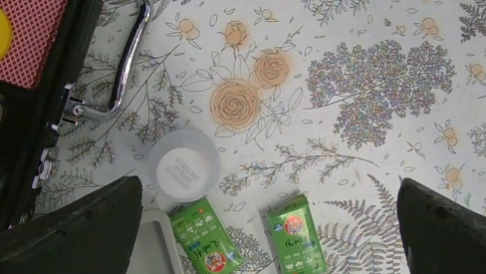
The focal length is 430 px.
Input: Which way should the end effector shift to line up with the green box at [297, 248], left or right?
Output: Right
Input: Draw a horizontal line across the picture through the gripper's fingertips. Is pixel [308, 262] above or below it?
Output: Below
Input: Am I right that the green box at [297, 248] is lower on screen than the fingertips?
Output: Yes
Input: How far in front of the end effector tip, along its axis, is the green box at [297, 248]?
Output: Approx. 6.4 centimeters
